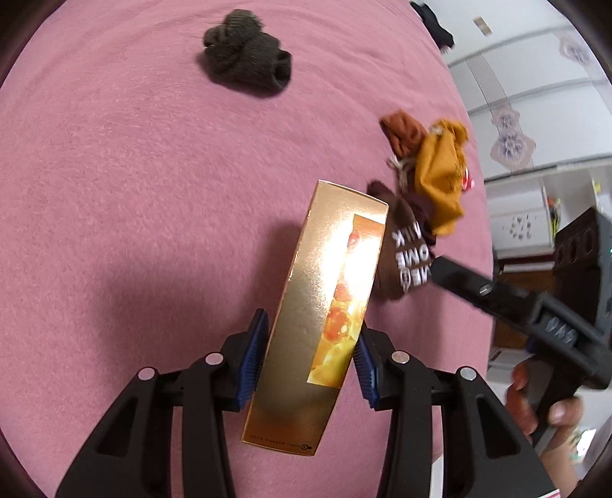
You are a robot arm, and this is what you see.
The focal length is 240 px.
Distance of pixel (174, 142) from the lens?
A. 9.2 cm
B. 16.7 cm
A. 9.2 cm
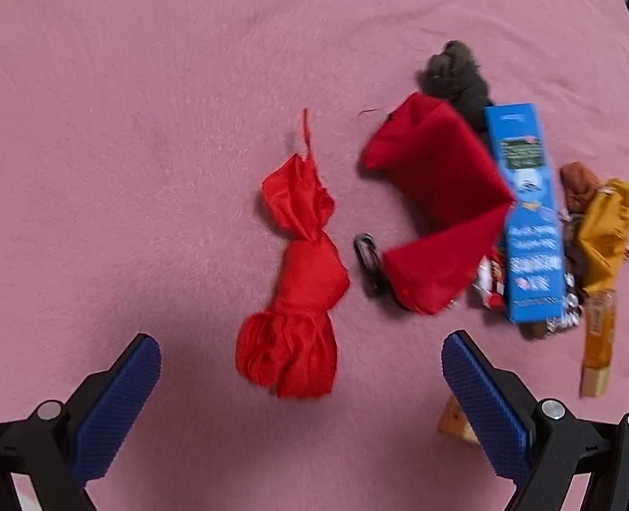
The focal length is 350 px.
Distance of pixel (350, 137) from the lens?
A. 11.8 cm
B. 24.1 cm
B. 24.1 cm
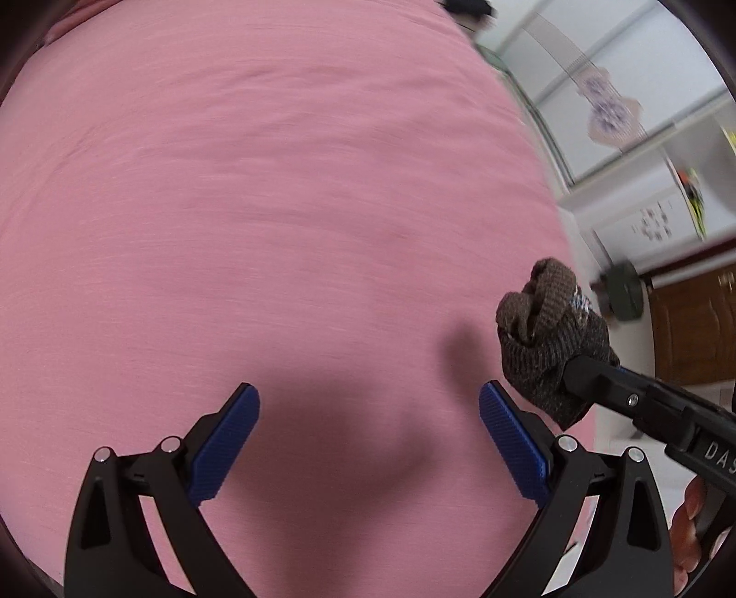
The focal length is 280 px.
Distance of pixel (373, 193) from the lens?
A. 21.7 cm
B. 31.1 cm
A. 21.7 cm
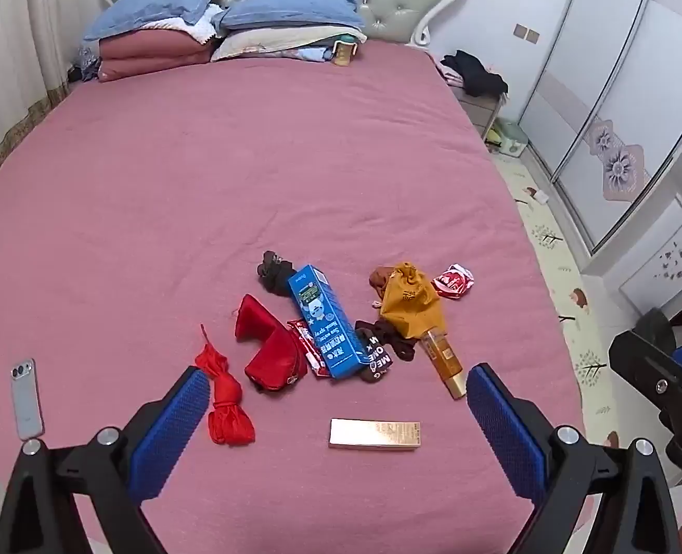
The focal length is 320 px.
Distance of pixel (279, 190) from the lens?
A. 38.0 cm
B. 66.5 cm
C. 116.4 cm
B. 66.5 cm
